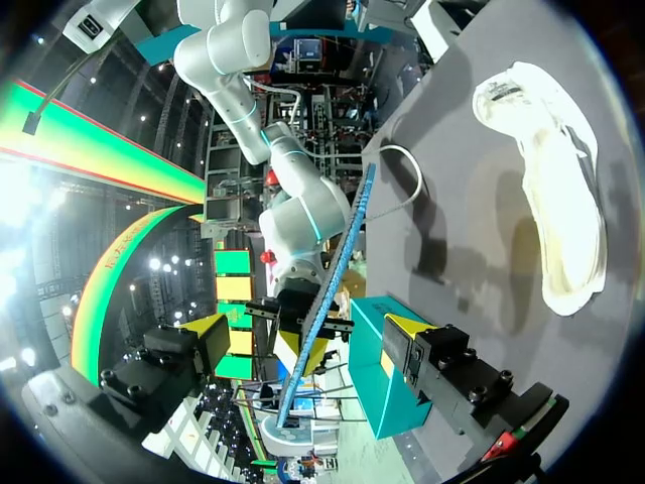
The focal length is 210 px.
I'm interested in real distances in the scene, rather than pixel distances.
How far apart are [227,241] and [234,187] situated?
16.183 feet

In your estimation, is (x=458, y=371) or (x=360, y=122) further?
(x=360, y=122)

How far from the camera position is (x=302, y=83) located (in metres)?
2.19

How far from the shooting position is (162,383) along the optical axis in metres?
0.04

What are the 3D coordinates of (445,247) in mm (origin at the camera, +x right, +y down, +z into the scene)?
(280, 13, 398)

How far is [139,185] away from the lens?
320.6 cm

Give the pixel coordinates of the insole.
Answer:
(342, 268)

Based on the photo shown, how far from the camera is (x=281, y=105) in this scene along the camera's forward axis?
233.3 centimetres

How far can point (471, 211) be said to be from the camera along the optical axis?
1.026 ft

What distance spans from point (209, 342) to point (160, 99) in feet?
21.62

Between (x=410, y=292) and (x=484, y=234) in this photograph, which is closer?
(x=484, y=234)

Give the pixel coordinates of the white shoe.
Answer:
(559, 202)

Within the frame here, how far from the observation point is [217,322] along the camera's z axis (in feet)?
0.29

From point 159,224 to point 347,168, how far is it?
181.96 inches

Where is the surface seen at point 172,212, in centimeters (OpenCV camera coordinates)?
(-377.8, -76.9, 471.0)

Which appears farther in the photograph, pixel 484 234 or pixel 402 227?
pixel 402 227

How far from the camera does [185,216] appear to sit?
519.7 centimetres

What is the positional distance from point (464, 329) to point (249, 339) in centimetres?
733.0

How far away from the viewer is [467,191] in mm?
318
